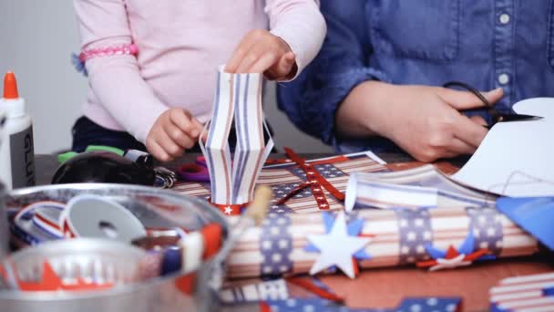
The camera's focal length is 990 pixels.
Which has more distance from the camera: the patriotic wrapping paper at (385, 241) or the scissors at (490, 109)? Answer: the scissors
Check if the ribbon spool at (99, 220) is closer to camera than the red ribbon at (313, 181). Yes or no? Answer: yes
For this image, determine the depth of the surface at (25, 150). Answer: around 41.3 inches
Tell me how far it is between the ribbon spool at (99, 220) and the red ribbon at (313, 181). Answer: around 14.1 inches
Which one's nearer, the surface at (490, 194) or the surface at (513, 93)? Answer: the surface at (490, 194)
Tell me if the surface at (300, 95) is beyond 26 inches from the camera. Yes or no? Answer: yes
